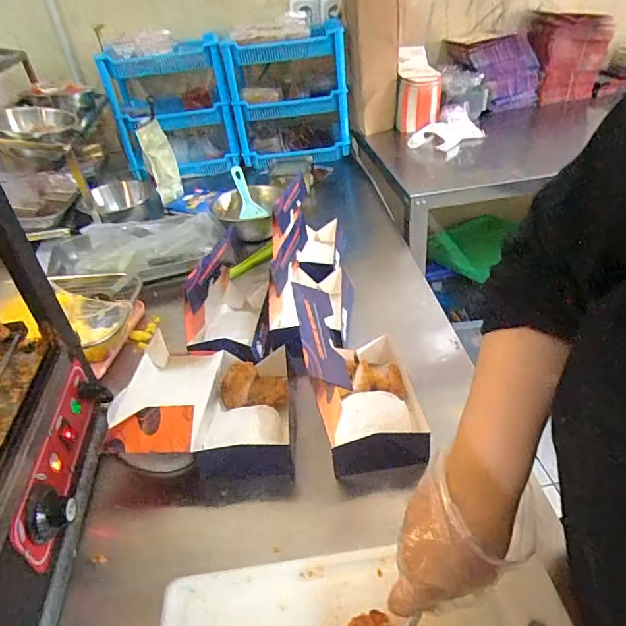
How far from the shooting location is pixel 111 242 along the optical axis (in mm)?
1000

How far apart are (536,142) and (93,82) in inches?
53.01

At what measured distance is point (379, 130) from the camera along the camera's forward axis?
1315 mm

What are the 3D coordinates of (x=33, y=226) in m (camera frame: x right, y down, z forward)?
(-0.604, -0.187, 1.025)

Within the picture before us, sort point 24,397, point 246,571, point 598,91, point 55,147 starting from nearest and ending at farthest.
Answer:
point 246,571 < point 24,397 < point 55,147 < point 598,91

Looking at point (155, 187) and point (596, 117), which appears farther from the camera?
point (596, 117)

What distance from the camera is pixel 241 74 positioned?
3.932ft

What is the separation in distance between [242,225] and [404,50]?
25.78 inches

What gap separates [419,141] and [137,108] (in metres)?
0.835

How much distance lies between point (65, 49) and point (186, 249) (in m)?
0.918

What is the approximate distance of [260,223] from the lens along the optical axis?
0.995 m

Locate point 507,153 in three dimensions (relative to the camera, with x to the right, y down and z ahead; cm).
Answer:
(55.7, -45.7, 135.6)

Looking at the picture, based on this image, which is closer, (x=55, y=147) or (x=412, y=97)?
(x=55, y=147)

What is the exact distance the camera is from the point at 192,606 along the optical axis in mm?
431

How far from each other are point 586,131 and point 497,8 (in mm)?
435

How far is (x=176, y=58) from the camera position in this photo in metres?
1.105

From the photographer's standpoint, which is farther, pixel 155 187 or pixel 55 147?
pixel 155 187

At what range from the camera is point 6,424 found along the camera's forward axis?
1.592ft

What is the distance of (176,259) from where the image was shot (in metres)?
0.900

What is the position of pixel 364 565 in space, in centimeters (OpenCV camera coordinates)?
(4.9, 23.8, 44.8)

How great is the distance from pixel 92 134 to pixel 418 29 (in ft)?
2.900

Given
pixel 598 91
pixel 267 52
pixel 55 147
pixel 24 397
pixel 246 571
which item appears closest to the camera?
pixel 246 571

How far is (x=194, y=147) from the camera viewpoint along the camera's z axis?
1450 mm
